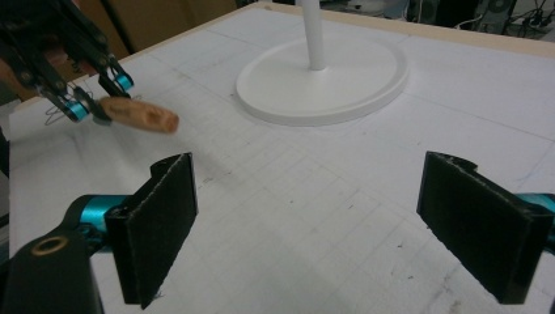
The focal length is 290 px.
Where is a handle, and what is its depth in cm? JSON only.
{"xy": [140, 117], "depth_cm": 22.8}
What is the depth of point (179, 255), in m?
0.20
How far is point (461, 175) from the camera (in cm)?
8.0
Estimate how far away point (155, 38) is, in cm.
137.2
